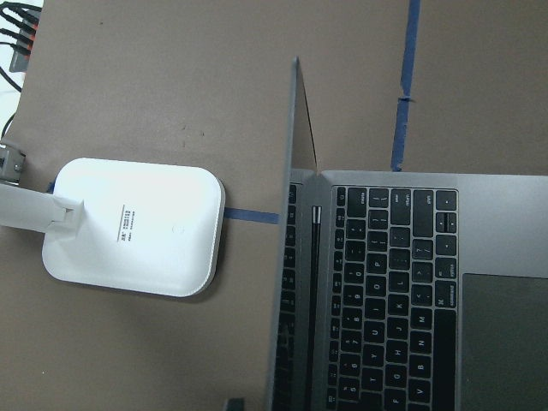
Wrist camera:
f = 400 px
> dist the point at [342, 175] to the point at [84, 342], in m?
Approx. 0.287 meters.
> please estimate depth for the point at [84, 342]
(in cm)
Approx. 37.6 centimeters.
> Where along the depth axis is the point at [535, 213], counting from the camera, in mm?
Approx. 326 millimeters.
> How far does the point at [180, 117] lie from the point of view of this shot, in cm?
Approx. 39.9 centimeters.
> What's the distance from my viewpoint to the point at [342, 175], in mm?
Approx. 355 millimeters.
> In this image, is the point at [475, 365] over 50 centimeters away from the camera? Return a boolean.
False
